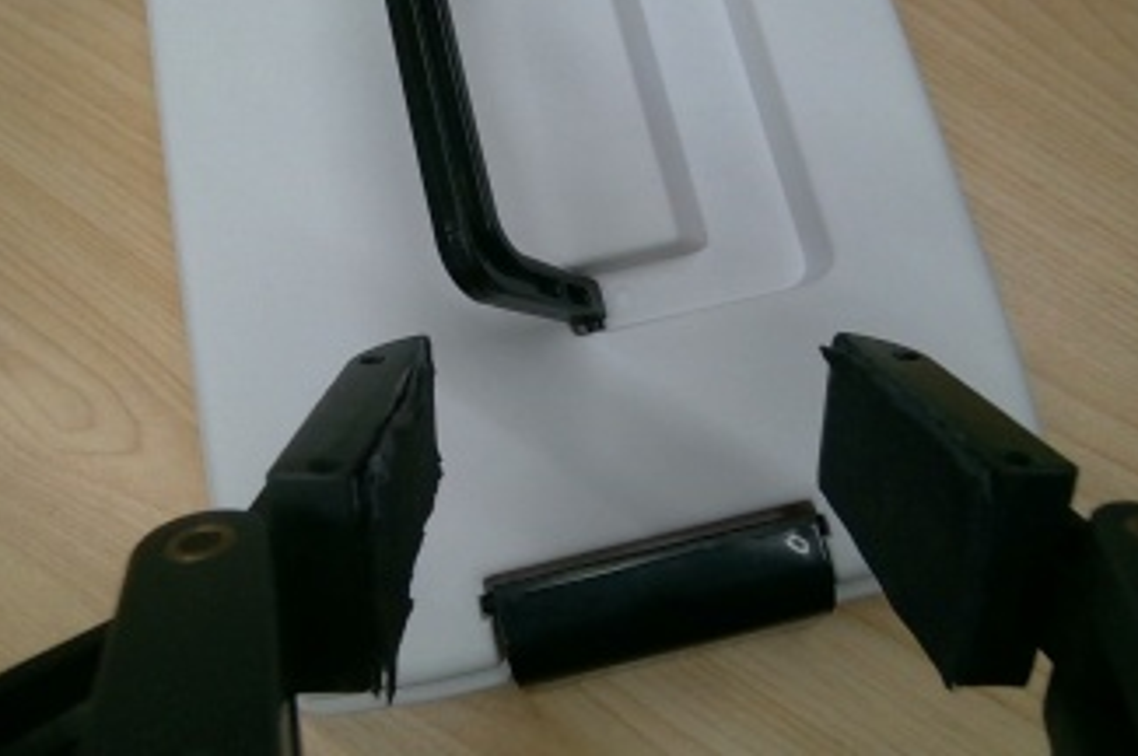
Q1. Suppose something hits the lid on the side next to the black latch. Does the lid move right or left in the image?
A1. Left.

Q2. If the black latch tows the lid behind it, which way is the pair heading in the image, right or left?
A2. Right.

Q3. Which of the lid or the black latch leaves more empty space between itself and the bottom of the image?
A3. The lid.

